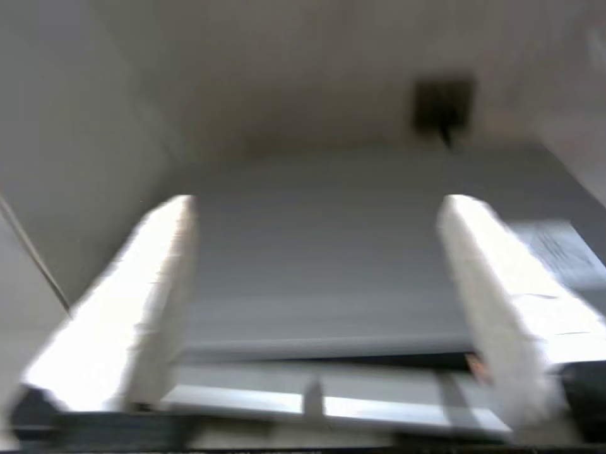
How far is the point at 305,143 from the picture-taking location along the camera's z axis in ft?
2.392

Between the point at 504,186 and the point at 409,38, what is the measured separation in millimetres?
272

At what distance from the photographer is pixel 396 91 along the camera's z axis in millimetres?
659

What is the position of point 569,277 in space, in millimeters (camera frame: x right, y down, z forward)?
(224, 42, 356)

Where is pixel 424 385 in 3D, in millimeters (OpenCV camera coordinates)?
(82, 108, 282)

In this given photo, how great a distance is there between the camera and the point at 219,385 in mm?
282

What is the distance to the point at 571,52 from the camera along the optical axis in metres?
0.597

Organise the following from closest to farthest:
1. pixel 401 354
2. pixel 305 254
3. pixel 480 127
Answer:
pixel 401 354
pixel 305 254
pixel 480 127

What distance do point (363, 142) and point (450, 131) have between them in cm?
13.9

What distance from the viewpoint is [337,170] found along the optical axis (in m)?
0.546

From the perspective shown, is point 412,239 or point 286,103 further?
point 286,103

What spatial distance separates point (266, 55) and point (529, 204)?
43.6cm

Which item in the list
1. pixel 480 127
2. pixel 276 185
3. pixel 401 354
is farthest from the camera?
pixel 480 127

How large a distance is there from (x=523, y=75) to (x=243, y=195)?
45.3 centimetres

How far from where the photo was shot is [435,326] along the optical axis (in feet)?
1.030

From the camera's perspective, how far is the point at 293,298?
0.345 metres

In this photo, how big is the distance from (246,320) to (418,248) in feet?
0.588

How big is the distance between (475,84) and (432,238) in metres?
0.349

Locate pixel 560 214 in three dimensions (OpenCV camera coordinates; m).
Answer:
(0.263, -0.012, 0.432)

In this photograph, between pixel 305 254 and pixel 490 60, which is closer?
pixel 305 254

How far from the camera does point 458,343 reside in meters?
0.299

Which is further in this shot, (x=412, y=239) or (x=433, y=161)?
(x=433, y=161)

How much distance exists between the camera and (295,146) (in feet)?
2.402
